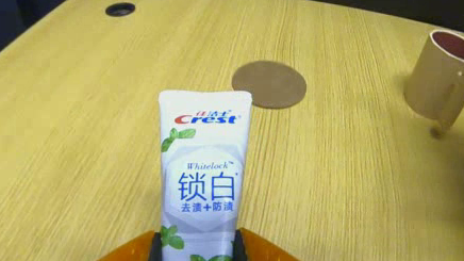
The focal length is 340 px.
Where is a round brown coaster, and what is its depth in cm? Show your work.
Position in the image: (269, 84)
Edge pixels: (232, 85), (305, 85)
Size in pixels = 305 - 232 = 73 px
Real size ≈ 9.2 cm
Distance = focal length × real size / size in pixels = 340 × 9.2 / 73 = 42.8 cm
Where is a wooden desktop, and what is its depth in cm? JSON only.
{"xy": [33, 157], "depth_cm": 31.9}
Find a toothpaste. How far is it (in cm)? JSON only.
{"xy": [203, 190], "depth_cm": 13.2}
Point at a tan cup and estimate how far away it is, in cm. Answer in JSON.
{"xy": [443, 77], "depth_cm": 31.9}
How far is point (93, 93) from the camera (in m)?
0.40
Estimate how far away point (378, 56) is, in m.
0.46
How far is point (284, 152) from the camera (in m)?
0.33
